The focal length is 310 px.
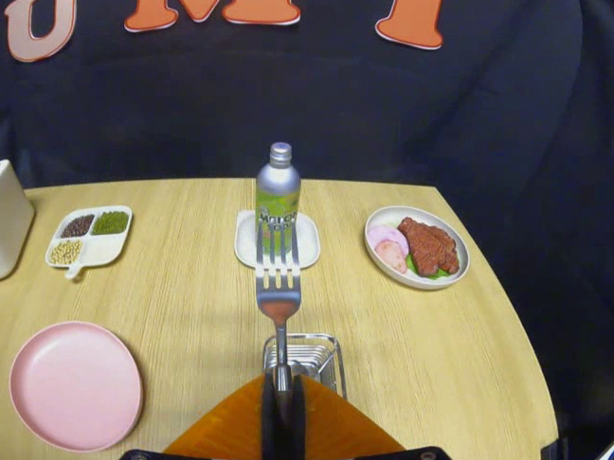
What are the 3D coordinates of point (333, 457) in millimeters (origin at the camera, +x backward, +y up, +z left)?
(-68, -77, -10)

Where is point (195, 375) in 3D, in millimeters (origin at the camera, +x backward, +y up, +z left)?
(-311, -195, 129)

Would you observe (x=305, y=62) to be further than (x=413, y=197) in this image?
No

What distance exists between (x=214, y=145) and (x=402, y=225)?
0.453m

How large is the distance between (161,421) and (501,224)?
3.191ft

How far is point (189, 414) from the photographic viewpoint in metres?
0.269

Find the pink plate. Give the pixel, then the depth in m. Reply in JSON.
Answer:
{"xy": [76, 385], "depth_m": 0.254}

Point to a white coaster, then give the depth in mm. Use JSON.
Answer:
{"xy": [245, 241], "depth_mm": 495}

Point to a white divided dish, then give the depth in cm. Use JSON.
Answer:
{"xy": [90, 236], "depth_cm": 44.9}

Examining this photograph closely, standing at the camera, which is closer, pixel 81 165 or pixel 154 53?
pixel 154 53

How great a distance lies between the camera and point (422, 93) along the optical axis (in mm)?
598

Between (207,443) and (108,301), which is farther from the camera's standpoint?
(108,301)

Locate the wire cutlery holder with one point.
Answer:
[318,355]

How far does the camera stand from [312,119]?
2.098 ft

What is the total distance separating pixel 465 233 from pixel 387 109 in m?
0.349

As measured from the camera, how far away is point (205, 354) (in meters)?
0.336

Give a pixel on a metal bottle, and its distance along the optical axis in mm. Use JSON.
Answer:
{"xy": [278, 187], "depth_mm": 388}

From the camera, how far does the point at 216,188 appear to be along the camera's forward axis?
2.063ft

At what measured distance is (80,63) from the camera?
0.448 metres

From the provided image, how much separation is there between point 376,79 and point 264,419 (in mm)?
675

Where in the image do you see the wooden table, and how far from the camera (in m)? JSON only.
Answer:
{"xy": [447, 353], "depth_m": 0.363}

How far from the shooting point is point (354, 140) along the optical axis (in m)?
0.690

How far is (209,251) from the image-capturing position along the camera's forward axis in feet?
1.576
